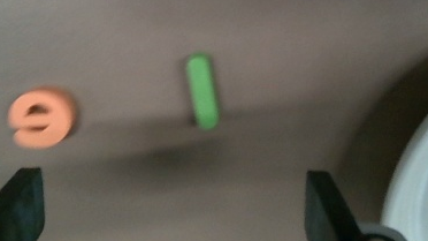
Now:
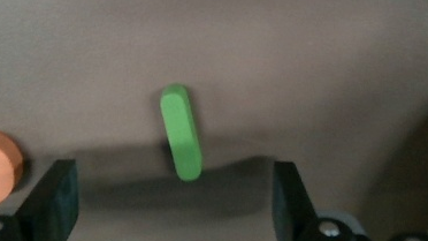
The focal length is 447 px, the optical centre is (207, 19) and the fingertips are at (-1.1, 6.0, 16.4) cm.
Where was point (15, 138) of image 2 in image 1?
[71, 92]
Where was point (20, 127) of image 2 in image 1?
[74, 83]
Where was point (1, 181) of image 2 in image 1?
[58, 127]
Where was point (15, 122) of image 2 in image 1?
[71, 80]
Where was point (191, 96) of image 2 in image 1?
[212, 63]
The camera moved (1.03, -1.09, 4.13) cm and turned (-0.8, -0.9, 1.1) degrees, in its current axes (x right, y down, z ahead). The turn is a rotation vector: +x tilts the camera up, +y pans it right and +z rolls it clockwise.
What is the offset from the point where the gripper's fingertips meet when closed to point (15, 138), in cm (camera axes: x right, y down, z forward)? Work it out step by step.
Match in image 1: (71, 92)
Lens distortion: small
With the camera's turn undone = (71, 92) rotated by (0.8, 0.9, -1.1) degrees = (80, 88)
Shift in x = 80 - 15 = 65 px
Pixels from centre = 80 - 207 = -127 px
Depth = (focal length * move right - pixels from centre * move ahead) / shift = (447 * 1.03 - (-127) * 4.13) / 65 = (460.41 - (-524.51)) / 65 = 984.92 / 65 = 15.2 cm
Right of the camera = (x - centre x) * depth / focal length = (15 - 207) * 15.2 / 447 = -6.5 cm
Down from the camera = (y - centre y) * depth / focal length = (138 - 19) * 15.2 / 447 = 4.0 cm
From the fingertips = (right, down, depth) - fingertips = (-6.5, 4.0, 15.2) - (-1.1, 6.0, 16.4) = (-5.4, -2.0, -1.2) cm
Between the fingers? no
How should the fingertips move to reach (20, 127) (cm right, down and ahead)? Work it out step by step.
Match in image 1: (74, 83)
Lens distortion: small
With the camera's turn undone = (74, 83) rotated by (0.8, 0.9, -1.1) degrees = (83, 79)
Shift in x = 83 - 20 = 63 px
Pixels from centre = 83 - 207 = -124 px
Depth = (focal length * move right - pixels from centre * move ahead) / shift = (447 * 1.03 - (-124) * 4.13) / 63 = (460.41 - (-512.12)) / 63 = 972.53 / 63 = 15.4 cm
Right of the camera = (x - centre x) * depth / focal length = (20 - 207) * 15.4 / 447 = -6.4 cm
Down from the camera = (y - centre y) * depth / focal length = (127 - 19) * 15.4 / 447 = 3.7 cm
From the fingertips = (right, down, depth) - fingertips = (-6.4, 3.7, 15.4) - (-1.1, 6.0, 16.4) = (-5.3, -2.3, -1.0) cm
Between the fingers? no
